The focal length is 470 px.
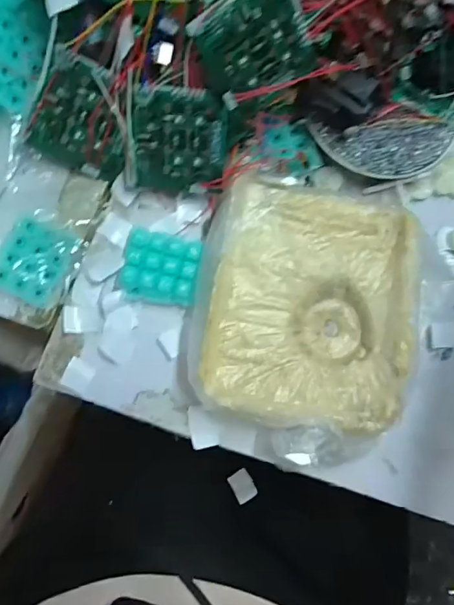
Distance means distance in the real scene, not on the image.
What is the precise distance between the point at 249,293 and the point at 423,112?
211 mm

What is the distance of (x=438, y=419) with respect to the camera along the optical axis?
37.7 cm

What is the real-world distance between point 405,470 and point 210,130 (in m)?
0.300

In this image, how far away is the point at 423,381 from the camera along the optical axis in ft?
1.240

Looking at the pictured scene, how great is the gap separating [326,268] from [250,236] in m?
0.063

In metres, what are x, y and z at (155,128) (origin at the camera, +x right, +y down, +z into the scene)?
(-0.052, -0.127, 0.339)

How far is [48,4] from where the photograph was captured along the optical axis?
294 millimetres

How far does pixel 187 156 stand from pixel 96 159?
6.8 centimetres

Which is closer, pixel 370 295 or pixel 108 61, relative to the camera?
pixel 108 61

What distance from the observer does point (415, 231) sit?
0.356 m

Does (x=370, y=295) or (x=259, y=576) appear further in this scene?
(x=259, y=576)

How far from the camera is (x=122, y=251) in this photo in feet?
1.203

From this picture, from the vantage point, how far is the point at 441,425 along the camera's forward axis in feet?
1.234

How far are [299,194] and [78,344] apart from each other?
207mm

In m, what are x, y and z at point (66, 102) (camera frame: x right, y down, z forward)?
(-0.114, -0.142, 0.330)

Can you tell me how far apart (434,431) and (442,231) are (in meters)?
0.167

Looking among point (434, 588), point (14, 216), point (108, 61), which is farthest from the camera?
point (434, 588)

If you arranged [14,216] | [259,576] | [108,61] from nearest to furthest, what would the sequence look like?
[108,61], [14,216], [259,576]

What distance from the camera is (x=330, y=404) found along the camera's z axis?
0.338 meters

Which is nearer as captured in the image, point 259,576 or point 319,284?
point 319,284

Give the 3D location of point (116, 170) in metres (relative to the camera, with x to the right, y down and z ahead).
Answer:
(-0.085, -0.101, 0.356)

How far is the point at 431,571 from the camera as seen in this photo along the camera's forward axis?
2.557 feet

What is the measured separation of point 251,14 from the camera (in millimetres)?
303
